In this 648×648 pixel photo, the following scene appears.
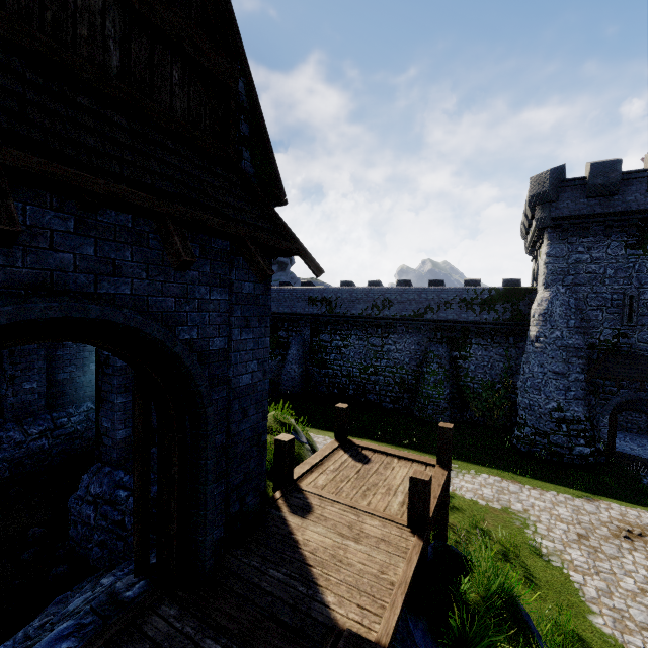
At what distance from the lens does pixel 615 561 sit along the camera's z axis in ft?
35.0

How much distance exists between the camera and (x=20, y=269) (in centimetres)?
279

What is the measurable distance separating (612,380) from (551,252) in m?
8.08

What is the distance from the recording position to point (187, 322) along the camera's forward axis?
169 inches

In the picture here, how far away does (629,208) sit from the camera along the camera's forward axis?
17609mm

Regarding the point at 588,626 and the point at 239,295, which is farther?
the point at 588,626

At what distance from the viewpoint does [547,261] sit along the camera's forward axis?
19906 mm

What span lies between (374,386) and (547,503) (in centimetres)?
1583

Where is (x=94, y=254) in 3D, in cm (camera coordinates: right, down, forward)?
(-233, -70, 329)

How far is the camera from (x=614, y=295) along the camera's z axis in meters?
18.4

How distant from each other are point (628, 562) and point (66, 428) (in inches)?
729

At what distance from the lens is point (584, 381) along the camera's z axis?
1903 cm

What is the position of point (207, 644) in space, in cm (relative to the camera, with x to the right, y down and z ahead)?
(-135, 369, 373)

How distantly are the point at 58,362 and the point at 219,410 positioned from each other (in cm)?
863

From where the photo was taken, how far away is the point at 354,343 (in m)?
29.5

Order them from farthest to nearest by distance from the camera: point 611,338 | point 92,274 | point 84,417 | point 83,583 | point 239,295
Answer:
point 611,338 → point 84,417 → point 83,583 → point 239,295 → point 92,274

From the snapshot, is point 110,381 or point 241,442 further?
point 110,381

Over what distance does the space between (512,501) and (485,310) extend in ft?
44.9

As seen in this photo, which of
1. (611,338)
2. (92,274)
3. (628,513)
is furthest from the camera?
(611,338)

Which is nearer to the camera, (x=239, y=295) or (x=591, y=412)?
(x=239, y=295)

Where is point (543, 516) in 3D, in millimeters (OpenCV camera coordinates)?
(8748, 7697, 12930)

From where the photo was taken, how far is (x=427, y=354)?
25.8 meters

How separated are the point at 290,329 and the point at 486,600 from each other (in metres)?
28.5
